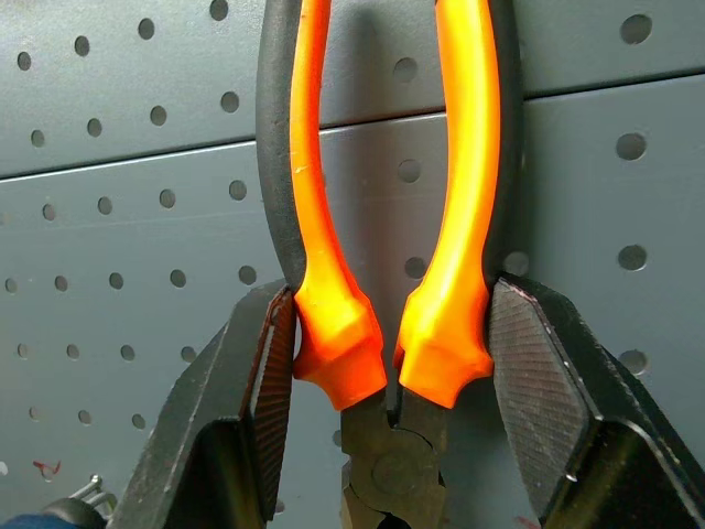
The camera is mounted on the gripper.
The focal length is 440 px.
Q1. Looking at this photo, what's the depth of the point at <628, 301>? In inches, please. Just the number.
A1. 3.9

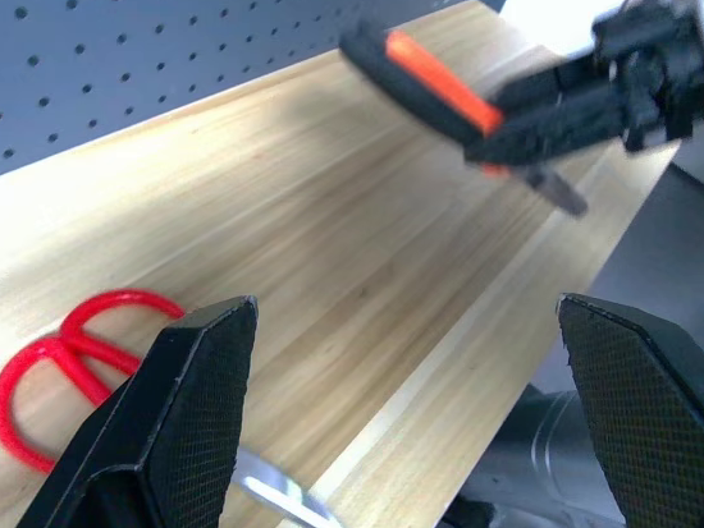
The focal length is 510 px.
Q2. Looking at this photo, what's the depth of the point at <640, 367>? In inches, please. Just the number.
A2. 2.9

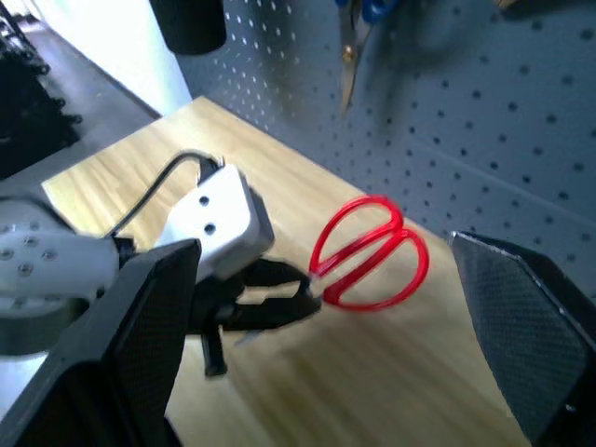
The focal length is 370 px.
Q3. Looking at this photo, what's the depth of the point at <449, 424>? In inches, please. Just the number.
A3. 10.2

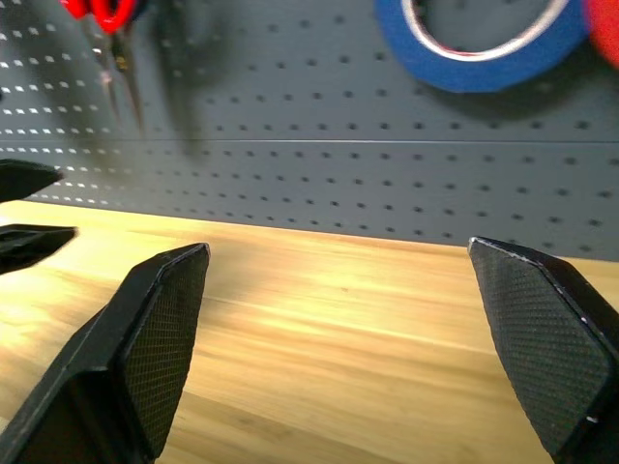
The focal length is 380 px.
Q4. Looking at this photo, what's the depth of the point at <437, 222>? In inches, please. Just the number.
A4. 13.4

